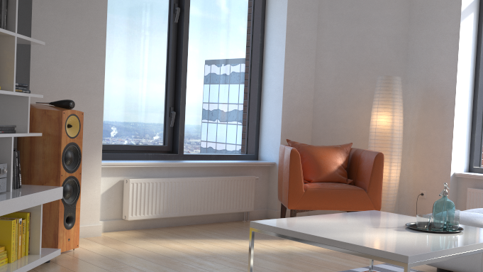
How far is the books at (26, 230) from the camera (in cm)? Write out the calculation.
Endpoints: (20, 211), (27, 255)
Real size ≈ 28.1 cm
Apparent size = √((27 - 20)² + (255 - 211)²) = 45 px
Focal length ≈ 630 px
Depth = focal length · real size / apparent size = 630 · 28.1 / 45 = 393.4 cm
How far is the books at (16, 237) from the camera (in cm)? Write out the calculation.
Endpoints: (5, 216), (13, 261)
Real size ≈ 28.0 cm
Apparent size = √((13 - 5)² + (261 - 216)²) = 46 px
Depth = focal length · real size / apparent size = 630 · 28.0 / 46 = 383.5 cm
